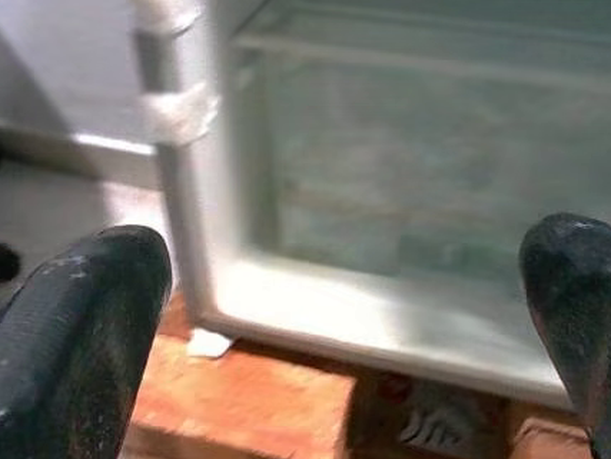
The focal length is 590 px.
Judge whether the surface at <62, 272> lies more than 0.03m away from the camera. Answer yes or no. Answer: yes
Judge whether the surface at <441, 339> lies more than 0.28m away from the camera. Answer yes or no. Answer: yes
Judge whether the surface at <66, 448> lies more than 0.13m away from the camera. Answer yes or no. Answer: no
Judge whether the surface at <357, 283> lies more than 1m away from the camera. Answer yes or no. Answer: no
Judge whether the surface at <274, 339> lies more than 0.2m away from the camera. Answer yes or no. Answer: yes
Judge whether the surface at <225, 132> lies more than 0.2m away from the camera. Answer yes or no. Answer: yes
